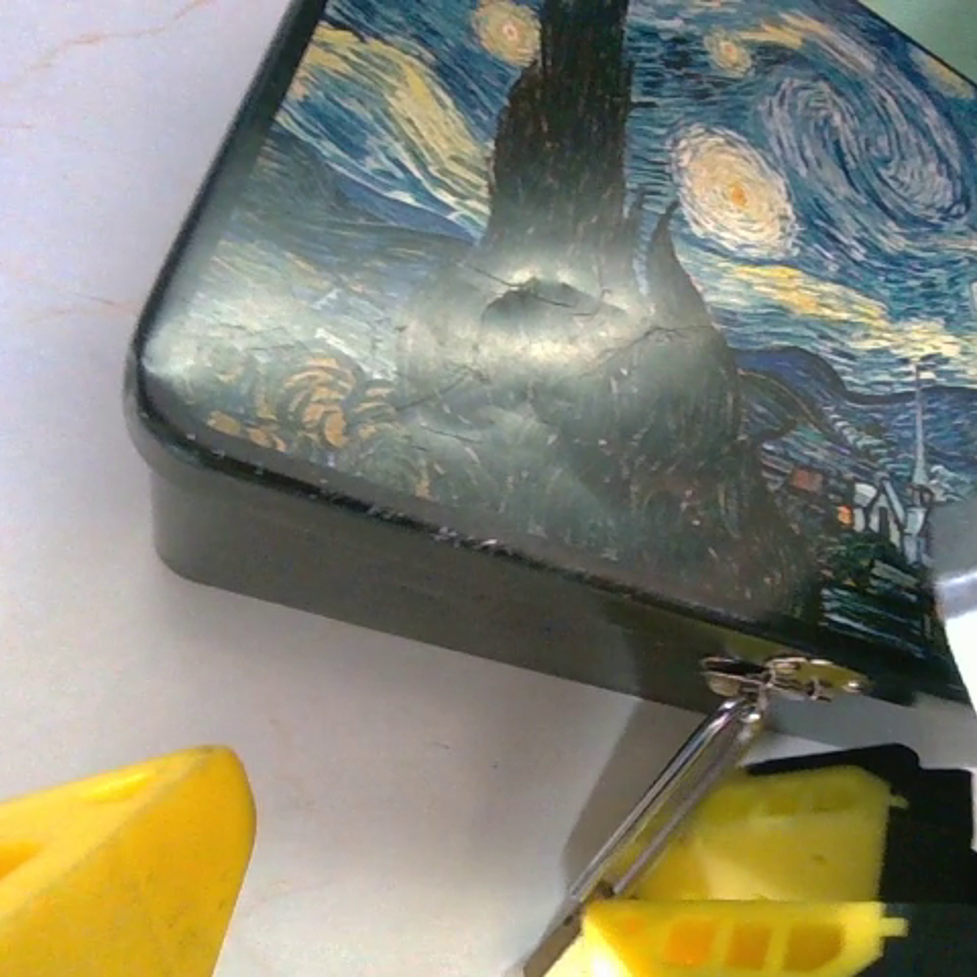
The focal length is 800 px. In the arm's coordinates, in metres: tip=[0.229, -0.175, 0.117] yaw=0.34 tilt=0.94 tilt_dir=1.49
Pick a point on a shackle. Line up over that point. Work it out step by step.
Shackle: pixel (664, 813)
Spot straight below the gripper: (390, 798)
Offset right in the picture: about 0.054 m
Offset up in the picture: about -0.003 m
Picture right, in the arm's axes = (cos(yaw), sin(yaw)) = (cos(0.34), sin(0.34)) = (0.943, 0.333)
Picture up, in the arm's axes = (-sin(yaw), cos(yaw)) = (-0.333, 0.943)
Move = offset right * picture right + offset up * picture up = 0.054 * (0.943, 0.333) + (-0.003) * (-0.333, 0.943) = (0.052, 0.015) m
Goal = tip + move = (0.229, -0.175) + (0.052, 0.015) = (0.281, -0.160) m
Length of the move = sqrt(0.052^2 + 0.015^2) = 0.054 m
Lined up before the move (within 0.02 m)? 0.054 >= 0.02, so no
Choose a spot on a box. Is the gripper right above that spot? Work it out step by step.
Box: pixel (664, 306)
Spot straight below the gripper: (390, 798)
Offset right in the picture: about 0.021 m
Offset up in the picture: about 0.085 m
Picture right, in the arm's axes = (cos(yaw), sin(yaw)) = (cos(0.34), sin(0.34)) = (0.943, 0.333)
Picture up, in the arm's axes = (-sin(yaw), cos(yaw)) = (-0.333, 0.943)
Move = offset right * picture right + offset up * picture up = 0.021 * (0.943, 0.333) + 0.085 * (-0.333, 0.943) = (-0.009, 0.087) m
Goal = tip + move = (0.229, -0.175) + (-0.009, 0.087) = (0.220, -0.088) m
Length of the move = sqrt((-0.009)^2 + 0.087^2) = 0.087 m
Lined up (within 0.02 m)? 0.087 >= 0.02, so no
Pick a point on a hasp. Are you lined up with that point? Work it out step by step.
Hasp: pixel (774, 670)
Spot straight below the gripper: (390, 798)
Offset right in the picture: about 0.051 m
Offset up in the picture: about 0.021 m
Picture right, in the arm's axes = (cos(yaw), sin(yaw)) = (cos(0.34), sin(0.34)) = (0.943, 0.333)
Picture up, in the arm's axes = (-sin(yaw), cos(yaw)) = (-0.333, 0.943)
Move = offset right * picture right + offset up * picture up = 0.051 * (0.943, 0.333) + 0.021 * (-0.333, 0.943) = (0.041, 0.037) m
Goal = tip + move = (0.229, -0.175) + (0.041, 0.037) = (0.270, -0.138) m
Length of the move = sqrt(0.041^2 + 0.037^2) = 0.055 m
Lined up (within 0.02 m)? 0.055 >= 0.02, so no
